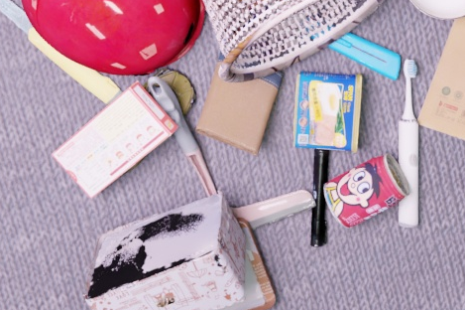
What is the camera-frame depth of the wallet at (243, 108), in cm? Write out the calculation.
Opposite edges: (278, 73), (250, 153)
True span across the view ≈ 10.7 cm
Apparent span = √((278 - 250)² + (153 - 73)²) = 85 px
Focal length ≈ 910 px
Depth = focal length · true span / apparent span = 910 · 10.7 / 85 = 114.6 cm
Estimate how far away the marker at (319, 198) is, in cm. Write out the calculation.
Opposite edges: (321, 149), (318, 246)
True span across the view ≈ 12.9 cm
Apparent span = √((321 - 318)² + (246 - 149)²) = 97 px
Depth = focal length · true span / apparent span = 910 · 12.9 / 97 = 121.0 cm
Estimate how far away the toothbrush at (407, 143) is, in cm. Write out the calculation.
Opposite edges: (408, 59), (408, 227)
True span across the view ≈ 22.0 cm
Apparent span = 227 - 59 = 168 px
Depth = focal length · true span / apparent span = 910 · 22.0 / 168 = 119.2 cm
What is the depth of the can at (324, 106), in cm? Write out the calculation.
Opposite edges: (329, 73), (329, 150)
True span across the view ≈ 9.9 cm
Apparent span = 150 - 73 = 77 px
Depth = focal length · true span / apparent span = 910 · 9.9 / 77 = 117.0 cm
